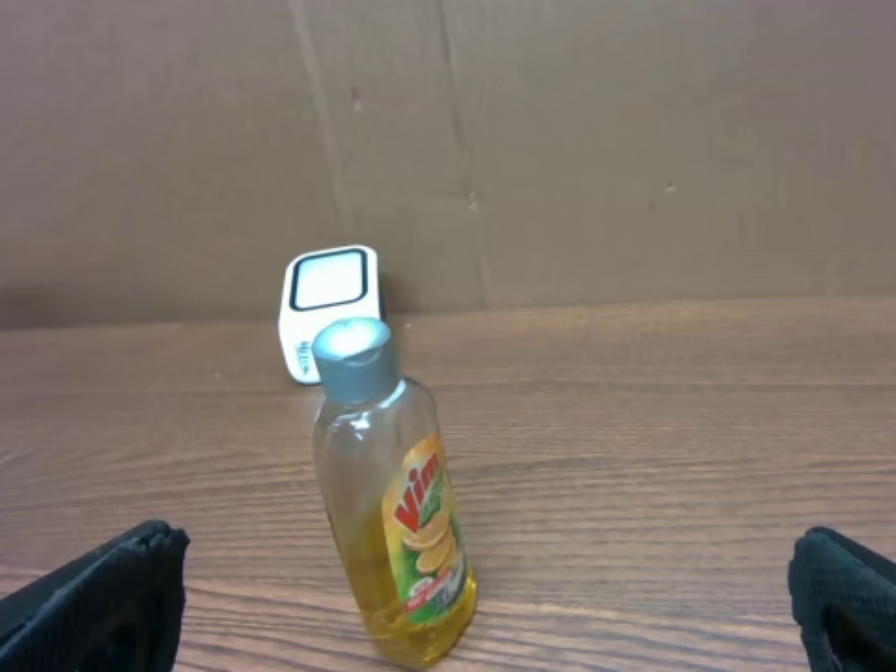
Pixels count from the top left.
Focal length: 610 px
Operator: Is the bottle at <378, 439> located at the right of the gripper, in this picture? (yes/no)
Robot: no
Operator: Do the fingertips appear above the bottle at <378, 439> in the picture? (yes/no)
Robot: no
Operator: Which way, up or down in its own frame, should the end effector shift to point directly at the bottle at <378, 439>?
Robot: down
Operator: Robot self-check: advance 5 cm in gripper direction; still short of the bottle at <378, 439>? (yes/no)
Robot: yes
